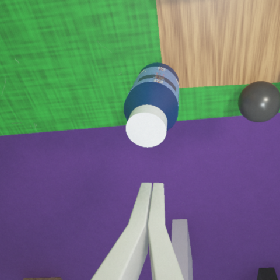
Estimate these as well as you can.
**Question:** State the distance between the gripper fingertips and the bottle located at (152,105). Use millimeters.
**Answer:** Approximately 80 millimeters.

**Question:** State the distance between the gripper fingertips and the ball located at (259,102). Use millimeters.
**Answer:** Approximately 152 millimeters.

